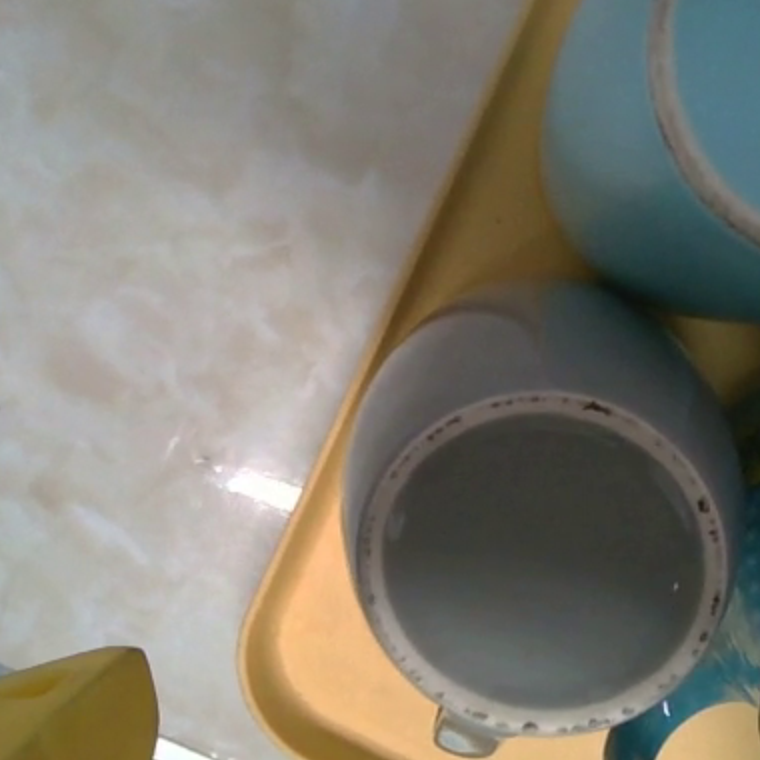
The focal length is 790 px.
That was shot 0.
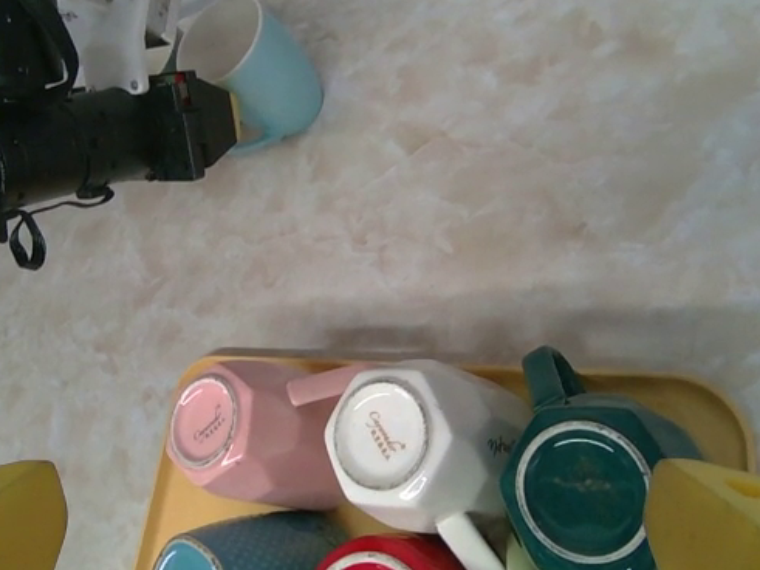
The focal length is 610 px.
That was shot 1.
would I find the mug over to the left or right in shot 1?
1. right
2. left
2
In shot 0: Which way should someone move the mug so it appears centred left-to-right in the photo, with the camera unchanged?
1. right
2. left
2
